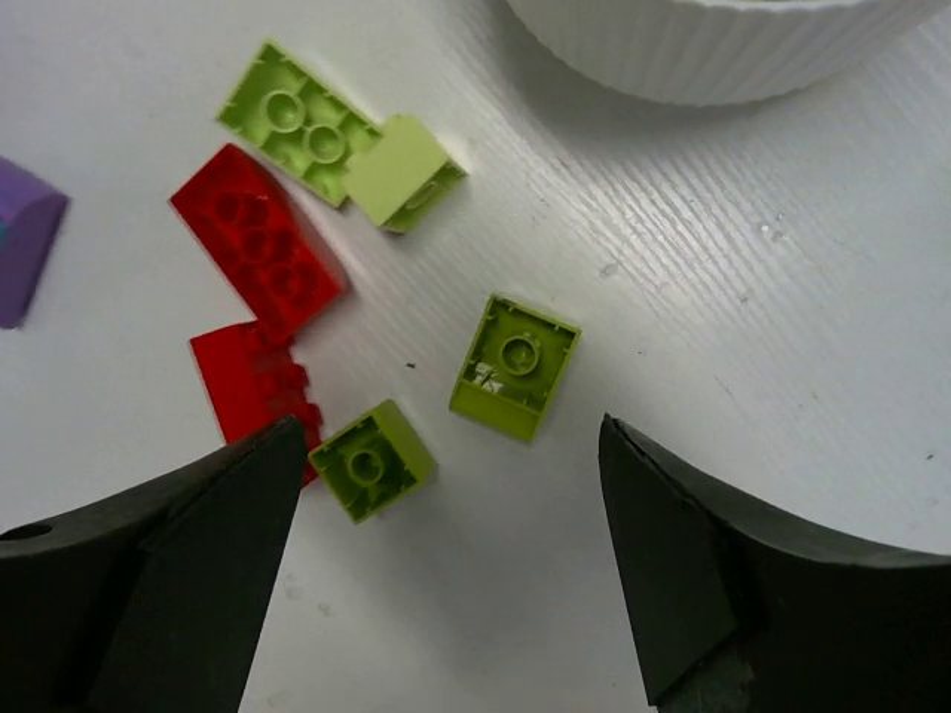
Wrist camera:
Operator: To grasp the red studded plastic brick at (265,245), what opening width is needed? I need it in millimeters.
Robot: around 35 mm
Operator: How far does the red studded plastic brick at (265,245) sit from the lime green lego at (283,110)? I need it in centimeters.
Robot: around 4.5 cm
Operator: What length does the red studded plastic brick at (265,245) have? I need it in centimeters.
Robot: around 6.4 cm
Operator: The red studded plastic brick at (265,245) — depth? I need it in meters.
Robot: around 0.204 m
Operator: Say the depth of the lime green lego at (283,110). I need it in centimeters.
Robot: around 19.1 cm
